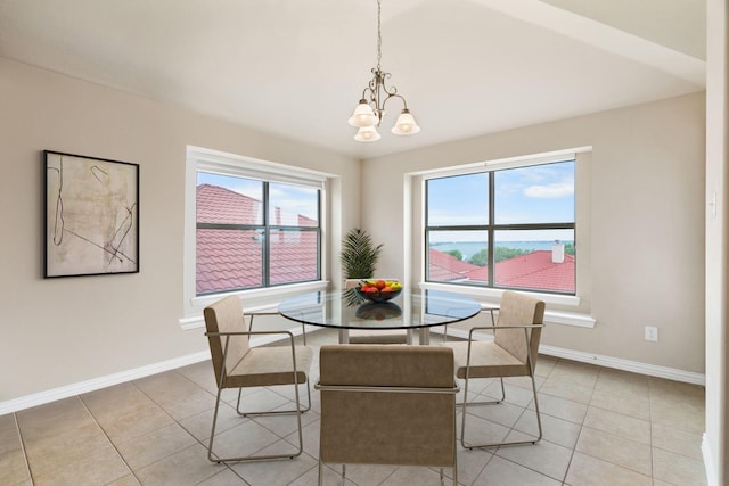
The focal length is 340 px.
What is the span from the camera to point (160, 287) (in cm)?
311

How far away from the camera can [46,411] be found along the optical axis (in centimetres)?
238

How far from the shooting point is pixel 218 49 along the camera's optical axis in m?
2.32

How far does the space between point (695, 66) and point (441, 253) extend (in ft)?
9.65

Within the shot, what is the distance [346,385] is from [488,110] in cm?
296

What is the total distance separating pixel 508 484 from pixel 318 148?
3.97 m

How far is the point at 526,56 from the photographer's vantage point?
2.37 m

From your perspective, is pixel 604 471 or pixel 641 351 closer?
pixel 604 471

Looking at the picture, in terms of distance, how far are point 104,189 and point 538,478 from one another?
3.56 m

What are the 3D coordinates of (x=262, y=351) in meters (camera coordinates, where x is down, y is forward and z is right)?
(0.74, 2.32, -0.70)

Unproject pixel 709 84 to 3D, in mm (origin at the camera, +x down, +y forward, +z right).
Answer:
(-786, 1677, 1712)

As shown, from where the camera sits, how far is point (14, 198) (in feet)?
7.76

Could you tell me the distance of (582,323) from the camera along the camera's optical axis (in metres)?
3.28

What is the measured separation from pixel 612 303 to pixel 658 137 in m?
1.50

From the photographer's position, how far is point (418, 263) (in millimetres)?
4730

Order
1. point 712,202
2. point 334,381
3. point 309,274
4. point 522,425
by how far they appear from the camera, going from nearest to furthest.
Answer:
point 334,381, point 712,202, point 522,425, point 309,274

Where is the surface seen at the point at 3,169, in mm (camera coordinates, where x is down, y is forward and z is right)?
(-509, 2320, -2478)

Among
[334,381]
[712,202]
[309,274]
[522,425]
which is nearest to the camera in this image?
[334,381]

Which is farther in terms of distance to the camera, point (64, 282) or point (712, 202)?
point (64, 282)

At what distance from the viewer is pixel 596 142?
319 centimetres

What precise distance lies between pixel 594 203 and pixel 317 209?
10.9 feet

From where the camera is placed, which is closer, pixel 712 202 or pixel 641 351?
pixel 712 202

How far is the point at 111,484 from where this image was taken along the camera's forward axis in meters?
1.69
